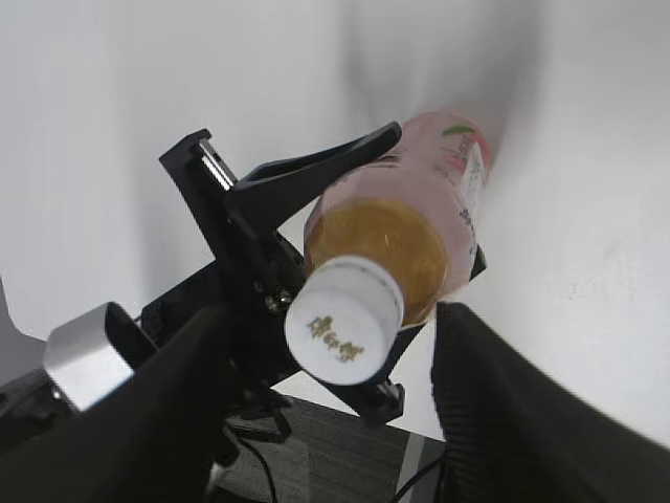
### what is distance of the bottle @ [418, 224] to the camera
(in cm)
Roughly 13.9 cm from the viewpoint.

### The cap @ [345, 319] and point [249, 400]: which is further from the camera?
Point [249, 400] is the more distant one.

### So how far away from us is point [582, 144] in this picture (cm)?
29.8 cm.

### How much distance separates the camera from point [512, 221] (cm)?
I'd say 33.1 cm.

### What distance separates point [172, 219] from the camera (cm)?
It's 48.0 cm away.

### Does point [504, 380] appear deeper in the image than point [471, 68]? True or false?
false

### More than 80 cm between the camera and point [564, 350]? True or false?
false

